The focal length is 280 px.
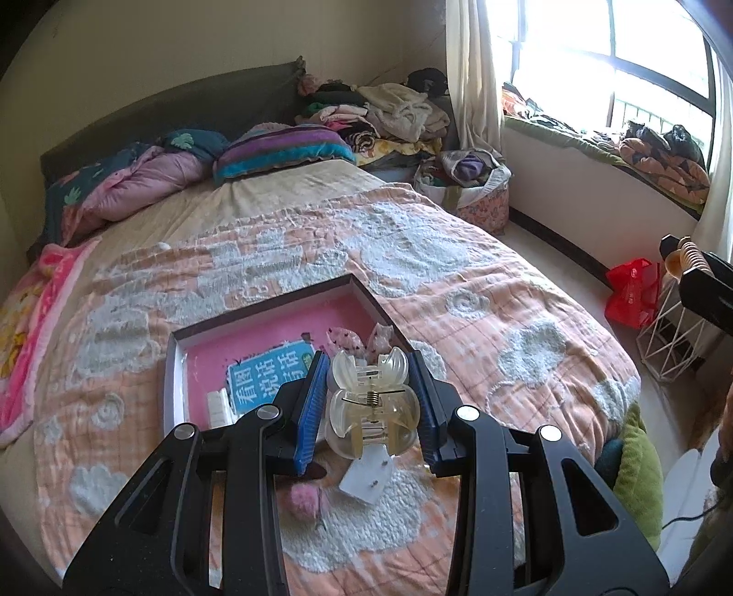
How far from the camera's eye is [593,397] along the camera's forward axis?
10.97 inches

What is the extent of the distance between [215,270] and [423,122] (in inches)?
60.69

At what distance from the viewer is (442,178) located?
1.464 m

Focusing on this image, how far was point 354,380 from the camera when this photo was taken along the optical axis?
0.319 ft

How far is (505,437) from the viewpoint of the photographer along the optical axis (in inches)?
2.65

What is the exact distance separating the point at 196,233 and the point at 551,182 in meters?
1.769

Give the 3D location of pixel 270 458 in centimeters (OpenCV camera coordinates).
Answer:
(-2.6, 4.5, 6.4)

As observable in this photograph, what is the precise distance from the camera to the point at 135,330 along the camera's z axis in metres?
0.380

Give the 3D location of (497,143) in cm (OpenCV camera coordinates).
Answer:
(85.1, -95.2, 149.3)

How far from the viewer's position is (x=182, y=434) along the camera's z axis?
0.061m

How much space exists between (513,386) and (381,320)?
7.83 inches

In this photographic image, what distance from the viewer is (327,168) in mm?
1048

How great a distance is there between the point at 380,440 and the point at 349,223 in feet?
1.987

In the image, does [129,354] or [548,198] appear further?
[548,198]

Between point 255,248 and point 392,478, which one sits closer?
point 392,478

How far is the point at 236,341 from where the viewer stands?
378 millimetres

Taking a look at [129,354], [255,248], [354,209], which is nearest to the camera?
[129,354]

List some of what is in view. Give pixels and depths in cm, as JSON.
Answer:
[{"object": "blue card", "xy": [270, 373], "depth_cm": 33.2}]
